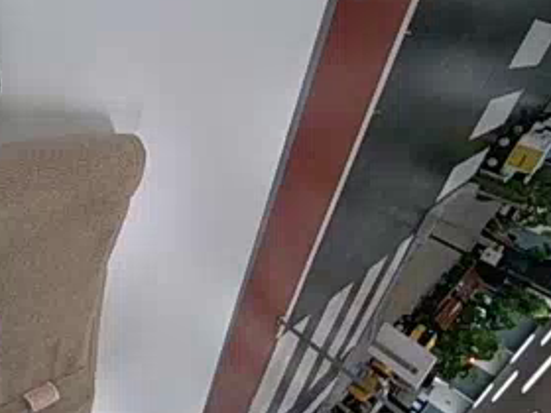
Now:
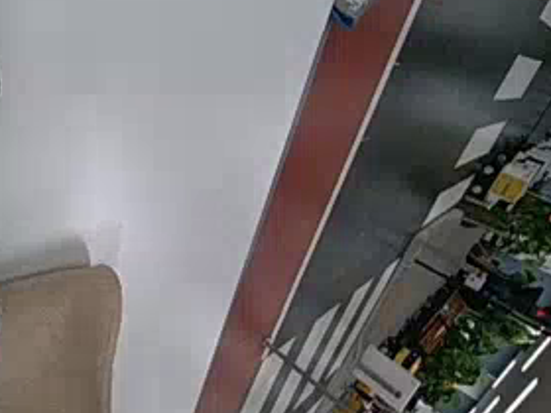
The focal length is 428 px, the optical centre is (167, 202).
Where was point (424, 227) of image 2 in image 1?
[437, 202]
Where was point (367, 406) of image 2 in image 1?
[383, 383]
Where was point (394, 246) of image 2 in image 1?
[408, 223]
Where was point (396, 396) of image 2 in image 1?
[412, 372]
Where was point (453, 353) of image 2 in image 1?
[469, 328]
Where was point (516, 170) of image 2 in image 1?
[533, 140]
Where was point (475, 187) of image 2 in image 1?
[490, 160]
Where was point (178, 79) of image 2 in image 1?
[188, 16]
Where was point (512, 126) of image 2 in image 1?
[529, 96]
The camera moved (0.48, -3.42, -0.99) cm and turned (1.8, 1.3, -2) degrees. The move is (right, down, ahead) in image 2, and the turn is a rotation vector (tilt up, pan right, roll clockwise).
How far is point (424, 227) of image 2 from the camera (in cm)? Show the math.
Match in image 1: (437, 202)
Lens distortion: small
Corrected for the turn = (437, 202) rotated by (-1.8, -1.3, 2) degrees = (423, 224)
Disparity in y = 224 - 227 = -3 px, too small to triangulate
Estimated depth ≈ 601.7 cm
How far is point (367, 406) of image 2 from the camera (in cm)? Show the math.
Match in image 1: (383, 383)
Lens distortion: small
Corrected for the turn = (383, 383) rotated by (-1.8, -1.3, 2) degrees = (367, 404)
Disparity in y = 404 - 406 = -2 px, too small to triangulate
Estimated depth ≈ 746.7 cm
